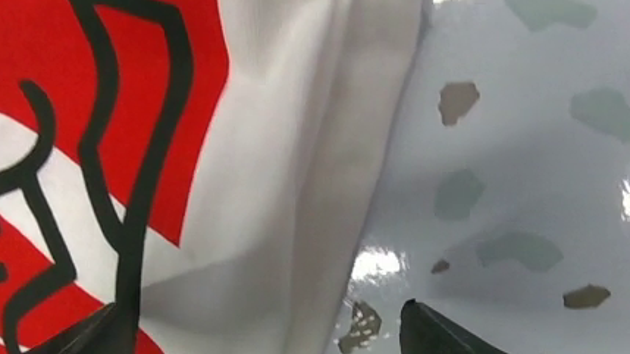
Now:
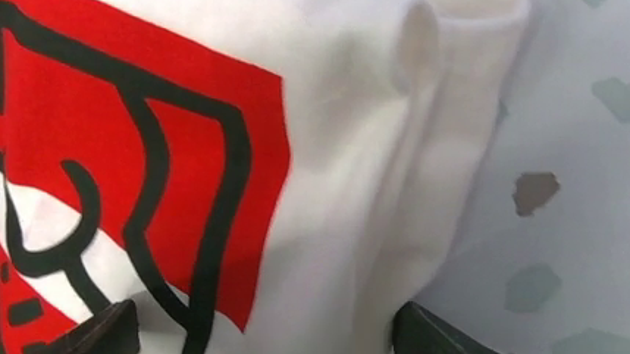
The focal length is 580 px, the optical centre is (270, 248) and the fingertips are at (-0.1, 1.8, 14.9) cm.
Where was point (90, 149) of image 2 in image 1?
[44, 65]
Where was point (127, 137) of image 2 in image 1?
[78, 49]
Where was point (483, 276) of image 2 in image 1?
[415, 186]
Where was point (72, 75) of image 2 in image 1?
out of view
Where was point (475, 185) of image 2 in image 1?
[403, 97]
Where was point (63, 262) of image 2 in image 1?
[21, 180]
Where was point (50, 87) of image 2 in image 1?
[5, 2]
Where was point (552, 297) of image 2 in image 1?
[477, 203]
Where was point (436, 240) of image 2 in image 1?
[370, 151]
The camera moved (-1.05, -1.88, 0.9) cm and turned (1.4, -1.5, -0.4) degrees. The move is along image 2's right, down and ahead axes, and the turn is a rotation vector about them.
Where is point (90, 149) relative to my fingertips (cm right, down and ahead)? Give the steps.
Match in image 1: (44, 65)
Lens distortion: small
Without the rotation = (44, 65) rotated by (-1.4, 1.5, 0.4) degrees = (64, 81)
Parallax in y = 81 − 149 = -68 px
Pixels from centre = 81 − 248 = -167 px
Depth = (focal length × move down − pixels from centre × move ahead) / parallax = (580 × (-1.88) − (-167) × 0.9) / (-68) = (-1090.4 − (-150.3)) / (-68) = -940.1 / (-68) = 13.8 cm
Right of the camera = (x − centre x) × depth / focal length = (90 − 270) × 13.8 / 580 = -4.3 cm
Down from the camera = (y − centre y) × depth / focal length = (149 − 248) × 13.8 / 580 = -2.4 cm
From the fingertips = (right, down, depth) − fingertips = (-4.3, -2.4, 13.8) − (-0.1, 1.8, 14.9) = (-4.2, -4.2, -1.1) cm
Between the fingers? no
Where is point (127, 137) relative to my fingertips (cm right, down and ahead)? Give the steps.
Match in image 1: (78, 49)
Lens distortion: small
Without the rotation = (78, 49) rotated by (-1.4, 1.5, 0.4) degrees = (97, 65)
Parallax in y = 65 − 137 = -72 px
Pixels from centre = 65 − 248 = -183 px
Depth = (focal length × move down − pixels from centre × move ahead) / parallax = (580 × (-1.88) − (-183) × 0.9) / (-72) = (-1090.4 − (-164.7)) / (-72) = -925.7 / (-72) = 12.9 cm
Right of the camera = (x − centre x) × depth / focal length = (127 − 270) × 12.9 / 580 = -3.2 cm
Down from the camera = (y − centre y) × depth / focal length = (137 − 248) × 12.9 / 580 = -2.5 cm
From the fingertips = (right, down, depth) − fingertips = (-3.2, -2.5, 12.9) − (-0.1, 1.8, 14.9) = (-3.1, -4.3, -2.0) cm
Between the fingers? no
